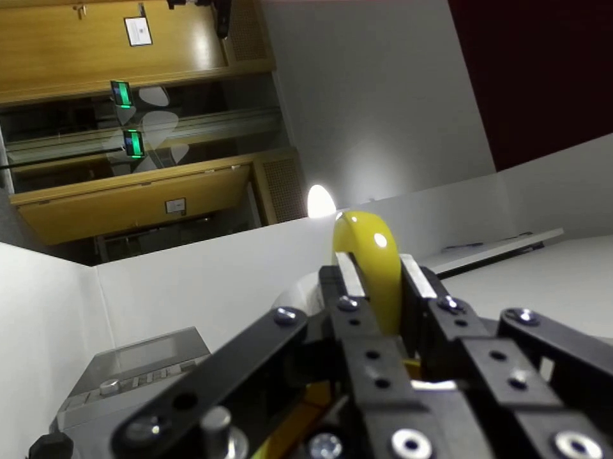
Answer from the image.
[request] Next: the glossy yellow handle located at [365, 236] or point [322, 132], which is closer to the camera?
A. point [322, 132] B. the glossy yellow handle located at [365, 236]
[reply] B. the glossy yellow handle located at [365, 236]
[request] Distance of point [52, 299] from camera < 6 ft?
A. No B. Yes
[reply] B. Yes
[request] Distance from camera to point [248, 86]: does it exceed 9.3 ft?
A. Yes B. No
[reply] A. Yes
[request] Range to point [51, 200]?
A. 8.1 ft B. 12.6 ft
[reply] B. 12.6 ft
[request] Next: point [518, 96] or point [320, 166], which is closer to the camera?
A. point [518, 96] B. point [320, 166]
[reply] A. point [518, 96]
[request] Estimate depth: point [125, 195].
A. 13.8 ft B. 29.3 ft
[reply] A. 13.8 ft
